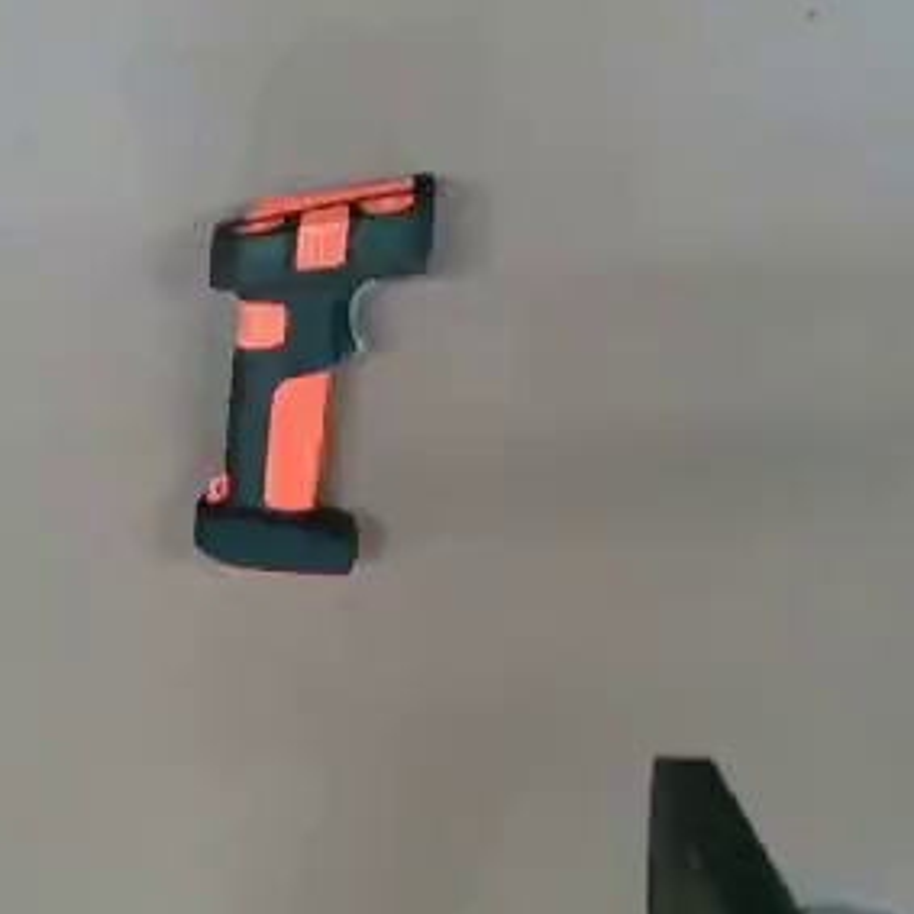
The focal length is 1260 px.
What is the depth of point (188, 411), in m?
0.616
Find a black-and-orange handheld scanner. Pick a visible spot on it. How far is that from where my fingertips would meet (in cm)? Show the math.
Where the fingertips would meet: at (288, 776), depth ≈ 15.6 cm
Black-and-orange handheld scanner: at (295, 256), depth ≈ 55.4 cm
Ahead = object depth − fingertip depth = 55.4 − 15.6 = 39.8 cm
Right of the fingertips ≈ -1.8 cm
Down from the fingertips ≈ -10.1 cm
Total distance = √(ahead² + right² + down²) = √(39.8² + (-1.8)² + (-10.1)²) = 41.1 cm
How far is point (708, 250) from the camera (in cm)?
61.1
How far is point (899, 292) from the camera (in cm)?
61.7
